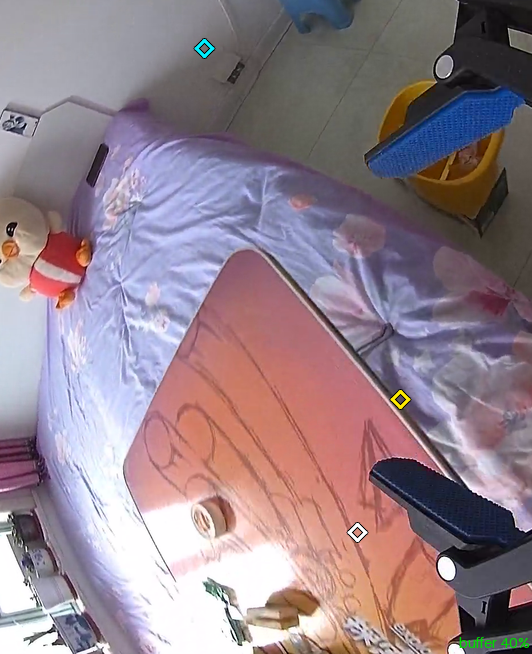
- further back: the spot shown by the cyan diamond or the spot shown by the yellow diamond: spot shown by the cyan diamond
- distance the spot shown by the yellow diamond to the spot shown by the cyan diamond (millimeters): 1457
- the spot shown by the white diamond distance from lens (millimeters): 185
